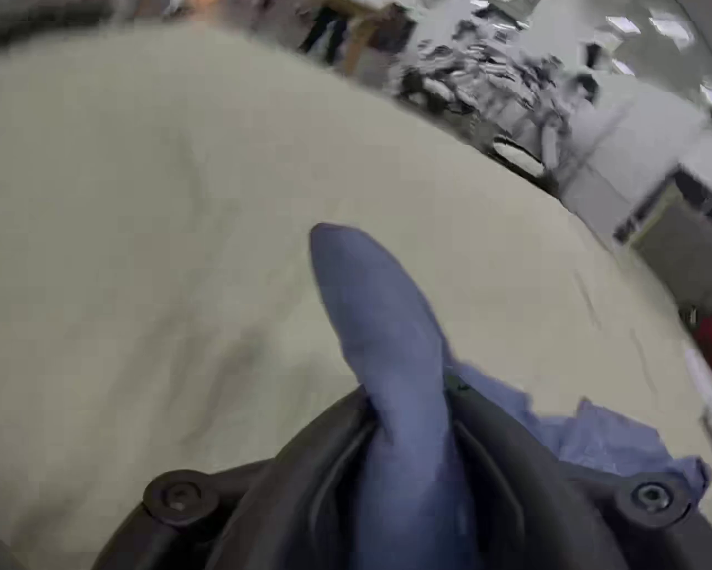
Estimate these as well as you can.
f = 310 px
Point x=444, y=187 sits 55.2 centimeters from the camera.
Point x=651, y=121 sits 165.3 centimeters from the camera.
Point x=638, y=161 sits 183.5 centimeters from the camera.
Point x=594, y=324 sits 39.9 centimeters from the camera.
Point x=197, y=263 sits 24.8 centimeters from the camera.
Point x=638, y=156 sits 183.6 centimeters from the camera.
